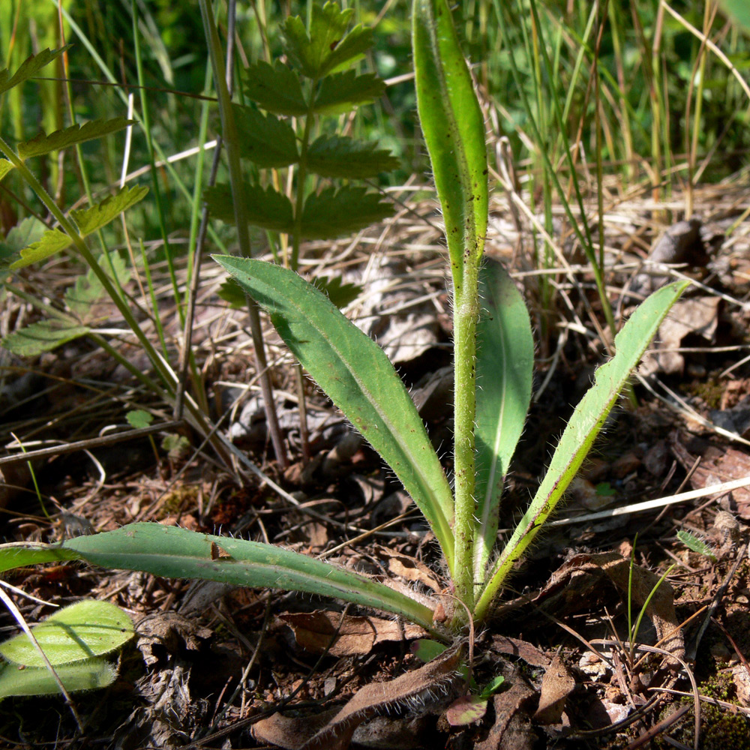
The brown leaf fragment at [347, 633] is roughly one centimetre across.
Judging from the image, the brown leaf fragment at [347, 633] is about four centimetres long.
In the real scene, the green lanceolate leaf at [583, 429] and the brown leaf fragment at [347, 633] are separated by eight centimetres, point to point.
